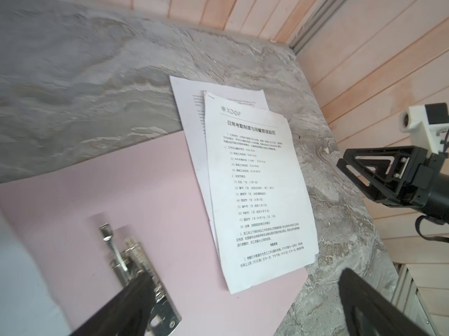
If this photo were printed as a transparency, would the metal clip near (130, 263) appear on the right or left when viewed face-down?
right

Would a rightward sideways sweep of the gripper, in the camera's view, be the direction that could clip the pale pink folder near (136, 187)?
no

